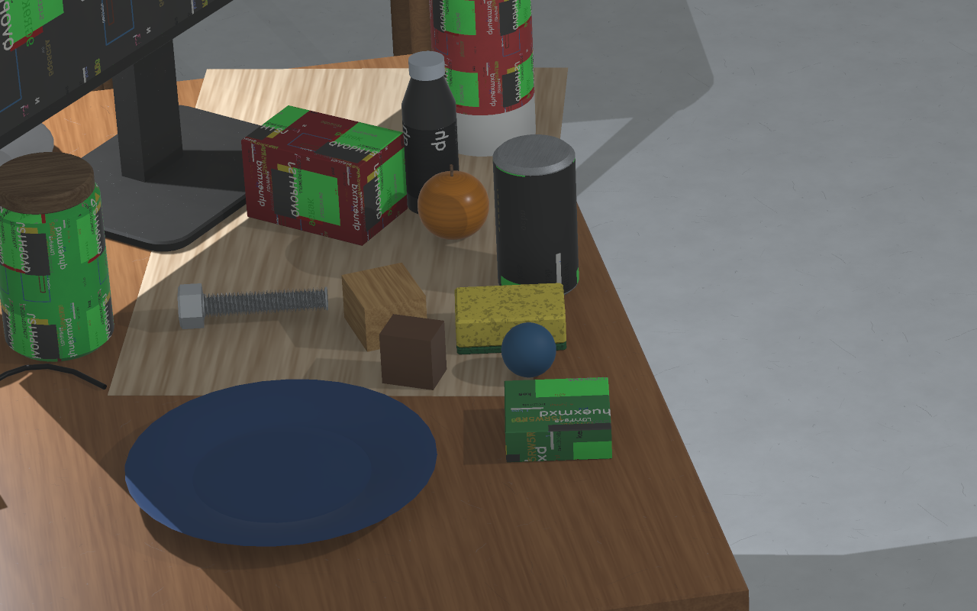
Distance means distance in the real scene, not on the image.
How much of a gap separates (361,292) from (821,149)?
1.826 metres

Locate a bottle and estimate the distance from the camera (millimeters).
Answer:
[427, 124], 3037 millimeters

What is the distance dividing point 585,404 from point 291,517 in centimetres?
24.5

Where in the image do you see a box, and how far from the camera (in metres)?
[324,175], 3.024 metres

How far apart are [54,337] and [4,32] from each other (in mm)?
247

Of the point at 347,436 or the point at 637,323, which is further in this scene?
the point at 637,323

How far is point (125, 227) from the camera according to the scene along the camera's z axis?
120.54 inches

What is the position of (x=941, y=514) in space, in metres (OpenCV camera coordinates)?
(0.484, 0.223, 3.891)

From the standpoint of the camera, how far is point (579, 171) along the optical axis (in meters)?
4.604

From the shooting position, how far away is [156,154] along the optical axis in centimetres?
313.7

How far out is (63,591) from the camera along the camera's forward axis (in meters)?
2.612

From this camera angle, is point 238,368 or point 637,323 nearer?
point 238,368

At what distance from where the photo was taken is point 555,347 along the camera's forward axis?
283.3 centimetres

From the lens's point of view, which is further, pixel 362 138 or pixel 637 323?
pixel 637 323

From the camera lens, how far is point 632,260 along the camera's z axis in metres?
4.399

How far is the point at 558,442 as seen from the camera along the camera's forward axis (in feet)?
8.953

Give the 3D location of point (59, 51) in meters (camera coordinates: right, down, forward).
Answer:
(-0.349, -0.207, 2.967)

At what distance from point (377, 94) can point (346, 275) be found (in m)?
0.404

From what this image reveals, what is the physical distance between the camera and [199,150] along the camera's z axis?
317.9 cm
